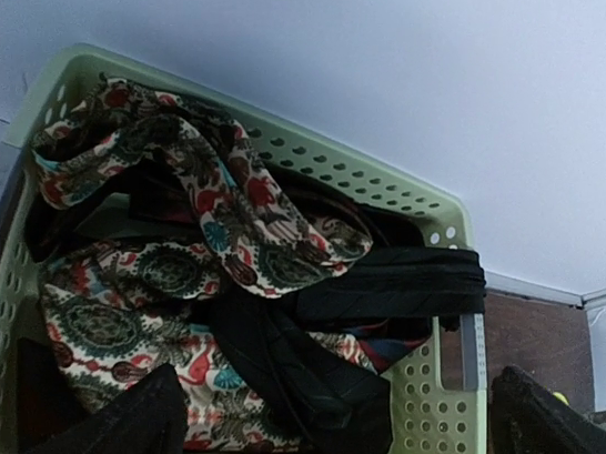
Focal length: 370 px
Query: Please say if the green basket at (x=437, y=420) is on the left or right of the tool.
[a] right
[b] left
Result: a
